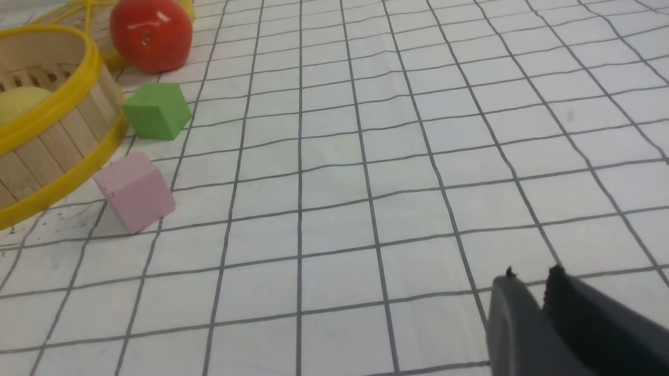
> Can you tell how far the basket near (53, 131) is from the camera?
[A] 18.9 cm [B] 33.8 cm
[B]
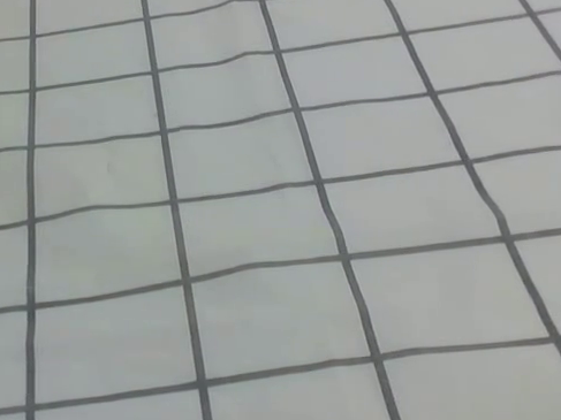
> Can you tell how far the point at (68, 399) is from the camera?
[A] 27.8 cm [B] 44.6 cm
[A]
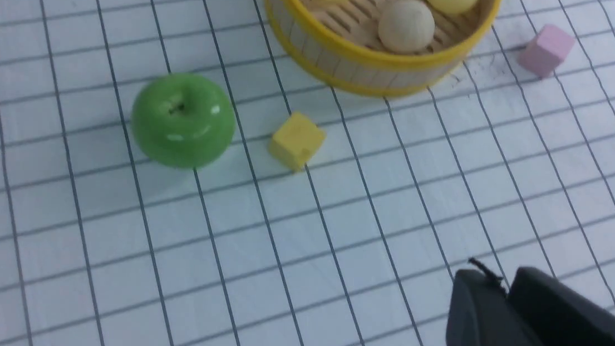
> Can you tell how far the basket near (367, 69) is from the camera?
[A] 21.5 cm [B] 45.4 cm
[B]
